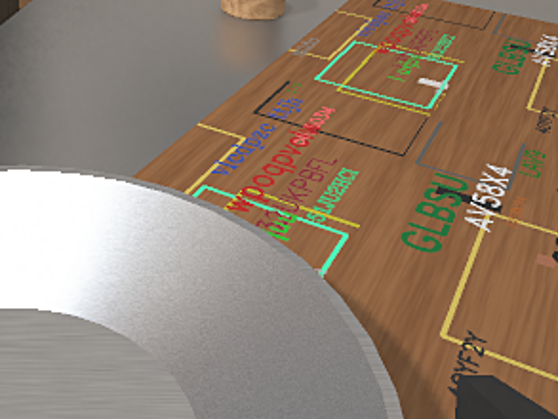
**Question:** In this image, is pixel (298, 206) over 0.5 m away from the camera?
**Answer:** no

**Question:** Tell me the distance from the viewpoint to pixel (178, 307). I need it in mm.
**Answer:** 193 mm

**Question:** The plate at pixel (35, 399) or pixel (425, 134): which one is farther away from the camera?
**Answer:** pixel (425, 134)

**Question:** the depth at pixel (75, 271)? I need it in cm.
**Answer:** 20.0 cm

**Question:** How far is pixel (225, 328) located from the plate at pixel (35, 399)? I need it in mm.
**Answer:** 47 mm

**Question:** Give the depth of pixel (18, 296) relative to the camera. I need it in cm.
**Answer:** 19.5 cm

